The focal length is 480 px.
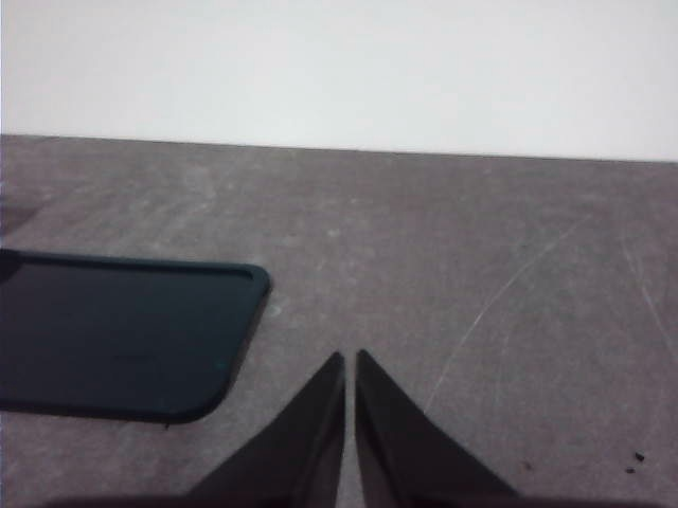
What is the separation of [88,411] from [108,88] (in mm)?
577

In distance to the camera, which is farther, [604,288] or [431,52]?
[431,52]

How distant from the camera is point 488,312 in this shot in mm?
368

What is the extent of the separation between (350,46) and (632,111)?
15.64 inches

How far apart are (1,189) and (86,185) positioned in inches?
3.62

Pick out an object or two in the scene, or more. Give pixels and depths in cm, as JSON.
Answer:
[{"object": "black tray", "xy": [117, 332], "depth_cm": 33.3}]

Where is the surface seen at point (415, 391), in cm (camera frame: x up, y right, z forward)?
(-8.6, 4.2, 29.5)

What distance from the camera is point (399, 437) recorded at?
0.08 m

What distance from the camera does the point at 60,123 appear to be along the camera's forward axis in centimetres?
72.9

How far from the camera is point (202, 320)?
34.7 cm

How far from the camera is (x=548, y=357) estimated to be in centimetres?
32.5

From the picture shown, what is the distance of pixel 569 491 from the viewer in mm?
238

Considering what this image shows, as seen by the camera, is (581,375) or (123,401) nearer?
(123,401)

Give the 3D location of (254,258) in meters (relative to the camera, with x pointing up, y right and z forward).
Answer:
(-0.006, -0.084, 0.432)

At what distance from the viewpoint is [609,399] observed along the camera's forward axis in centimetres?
29.3

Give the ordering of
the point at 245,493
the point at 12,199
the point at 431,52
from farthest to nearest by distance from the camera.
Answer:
1. the point at 431,52
2. the point at 12,199
3. the point at 245,493

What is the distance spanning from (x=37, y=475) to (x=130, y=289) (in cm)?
16.5

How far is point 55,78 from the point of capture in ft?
2.29
